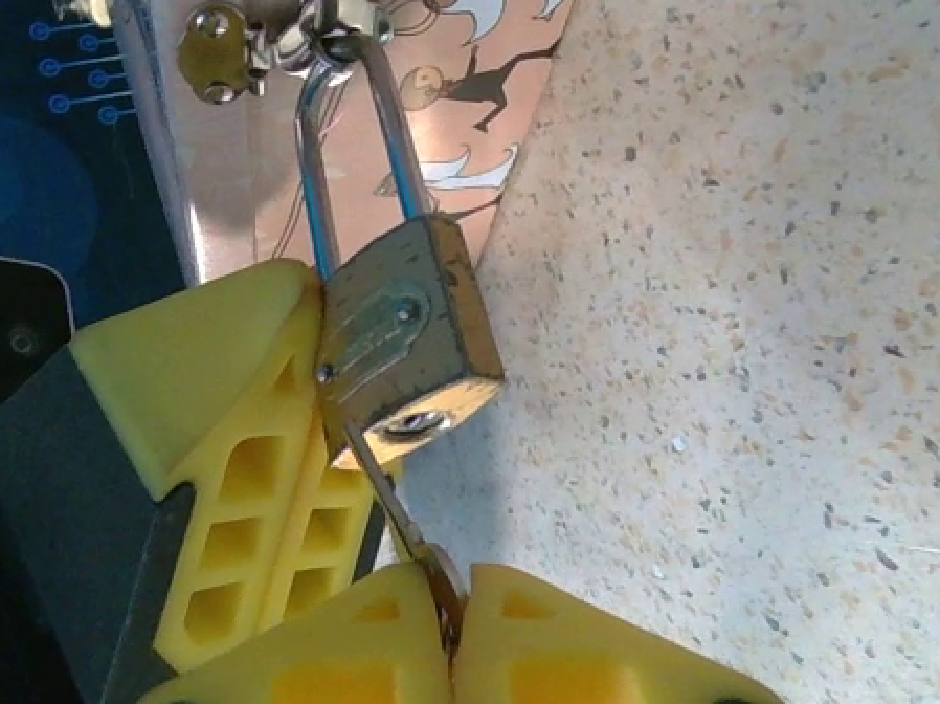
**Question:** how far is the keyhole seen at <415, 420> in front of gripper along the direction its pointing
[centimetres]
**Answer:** 2.5 centimetres.

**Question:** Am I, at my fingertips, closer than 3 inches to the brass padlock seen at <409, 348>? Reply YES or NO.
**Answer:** YES.

